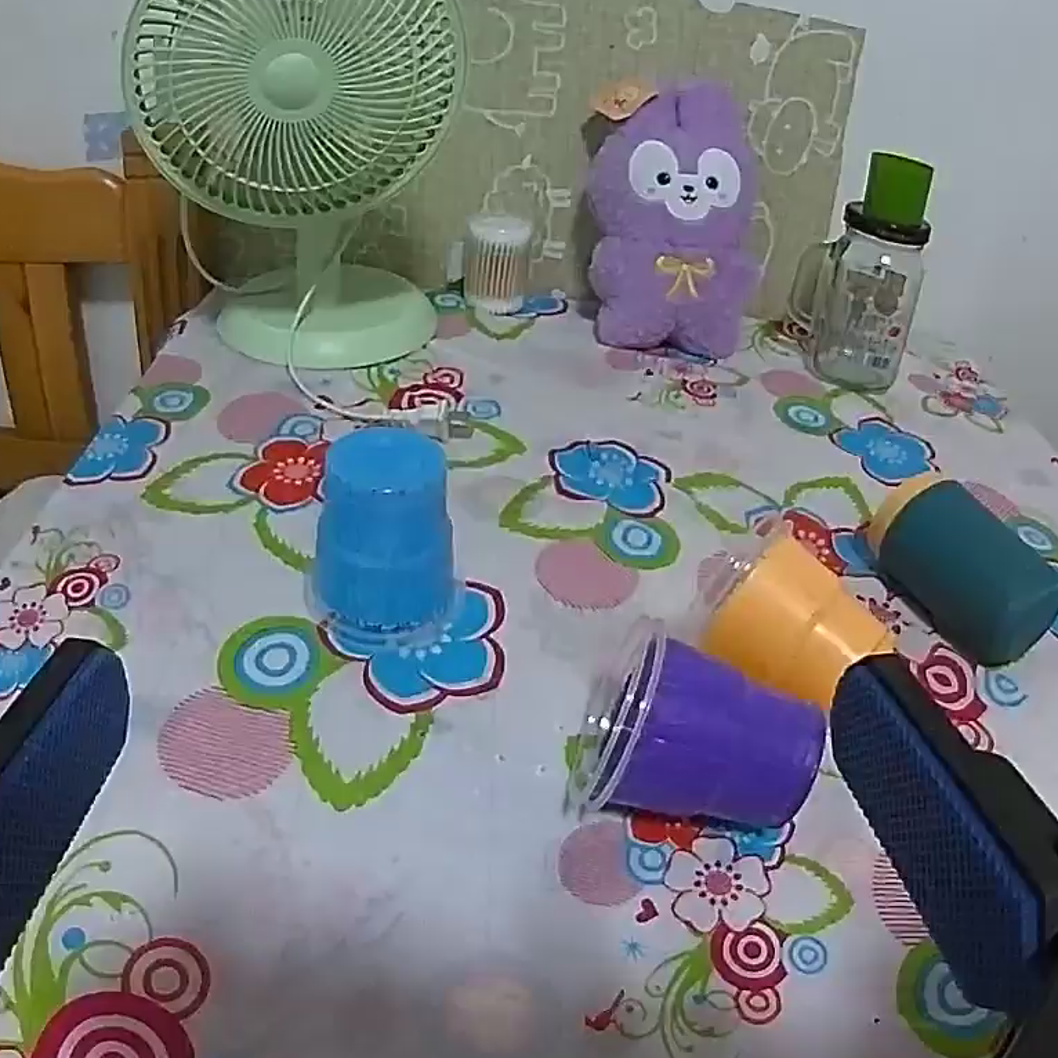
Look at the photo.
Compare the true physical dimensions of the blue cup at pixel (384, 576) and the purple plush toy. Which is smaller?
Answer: the blue cup
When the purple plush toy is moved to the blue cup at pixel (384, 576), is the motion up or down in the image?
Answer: down
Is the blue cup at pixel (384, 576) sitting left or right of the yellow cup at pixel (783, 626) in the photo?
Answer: left
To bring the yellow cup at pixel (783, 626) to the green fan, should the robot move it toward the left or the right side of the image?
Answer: left
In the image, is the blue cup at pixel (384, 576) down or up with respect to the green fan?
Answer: down
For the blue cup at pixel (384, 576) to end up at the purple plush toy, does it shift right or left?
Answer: right
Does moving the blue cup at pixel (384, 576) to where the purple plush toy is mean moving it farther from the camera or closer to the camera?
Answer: farther
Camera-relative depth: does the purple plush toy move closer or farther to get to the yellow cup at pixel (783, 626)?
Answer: closer
